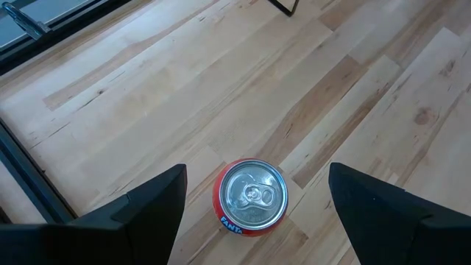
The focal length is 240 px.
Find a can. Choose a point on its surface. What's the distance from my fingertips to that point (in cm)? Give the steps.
Where the fingertips would meet: at (259, 176), depth ≈ 11.0 cm
Can: at (249, 188), depth ≈ 19.0 cm
Ahead = object depth − fingertip depth = 19.0 − 11.0 = 8.0 cm
Right of the fingertips ≈ -0.1 cm
Down from the fingertips ≈ 2.4 cm
Total distance = √(ahead² + right² + down²) = √(8.0² + (-0.1)² + 2.4²) = 8.4 cm
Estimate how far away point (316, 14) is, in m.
0.423
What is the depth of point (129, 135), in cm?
32.0
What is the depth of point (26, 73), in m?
0.338
